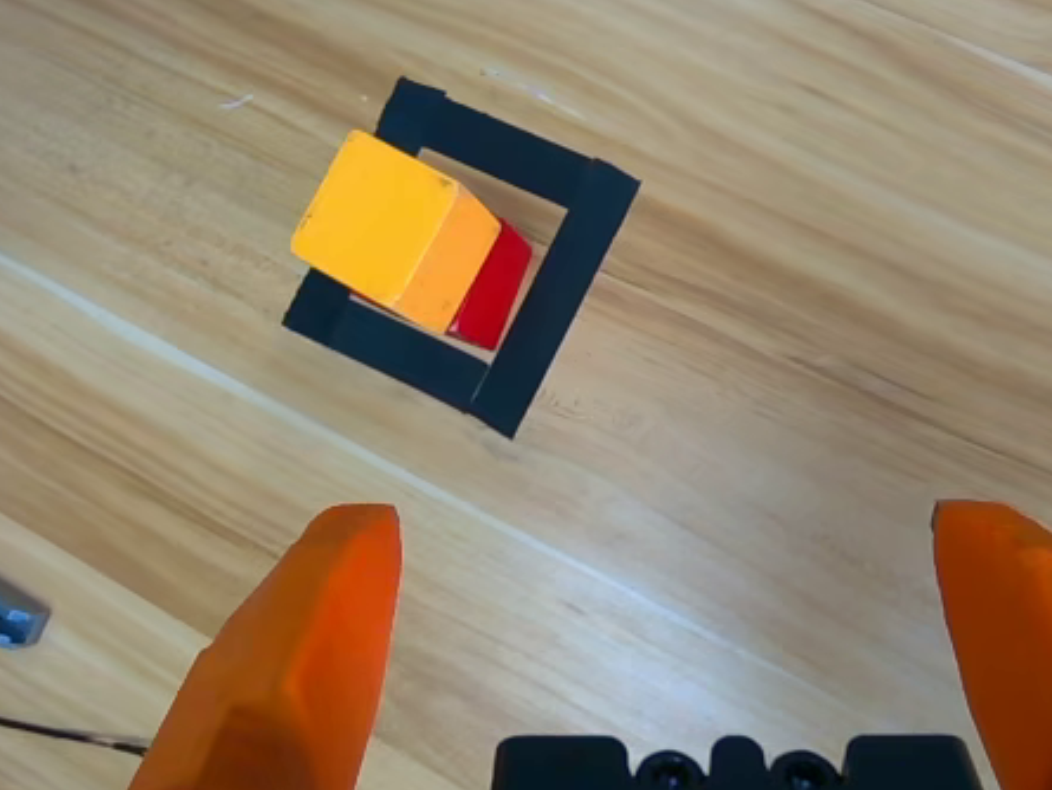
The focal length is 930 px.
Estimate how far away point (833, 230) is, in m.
0.316
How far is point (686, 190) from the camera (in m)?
0.325
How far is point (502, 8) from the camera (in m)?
0.340
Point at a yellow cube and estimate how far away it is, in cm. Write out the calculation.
Location: (391, 228)
Opposite edges: (320, 189), (474, 273)
Span in pixels = √((474 - 320)² + (273 - 189)²) = 175 px
Physical span ≈ 4.9 cm
Distance from the camera = focal length × physical span / span in pixels = 930 × 4.9 / 175 = 26.0 cm
